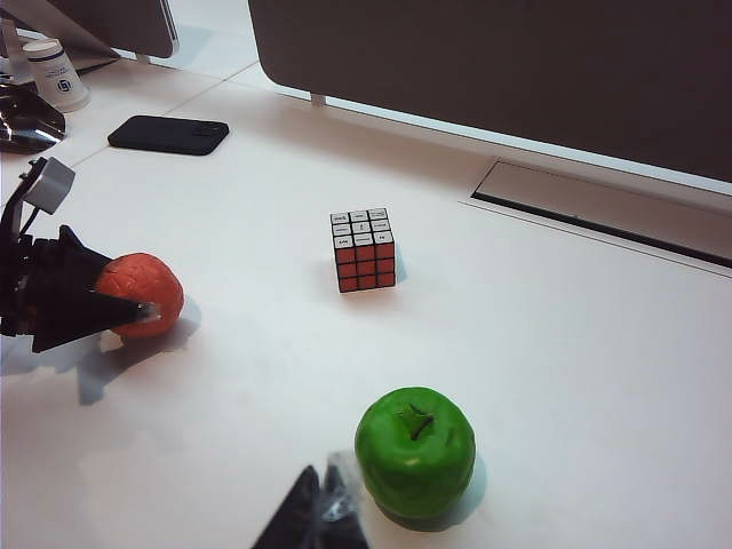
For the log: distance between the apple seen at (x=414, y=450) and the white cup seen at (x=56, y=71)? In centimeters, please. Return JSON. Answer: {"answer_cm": 83.5}
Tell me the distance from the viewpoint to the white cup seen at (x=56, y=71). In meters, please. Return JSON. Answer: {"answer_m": 0.818}
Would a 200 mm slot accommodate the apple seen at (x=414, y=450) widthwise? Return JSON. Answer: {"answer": true}
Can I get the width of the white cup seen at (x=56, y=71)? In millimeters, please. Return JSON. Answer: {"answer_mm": 63}
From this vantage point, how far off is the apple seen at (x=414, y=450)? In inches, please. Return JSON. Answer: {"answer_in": 12.8}
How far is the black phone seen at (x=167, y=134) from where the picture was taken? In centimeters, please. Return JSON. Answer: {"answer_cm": 76.3}
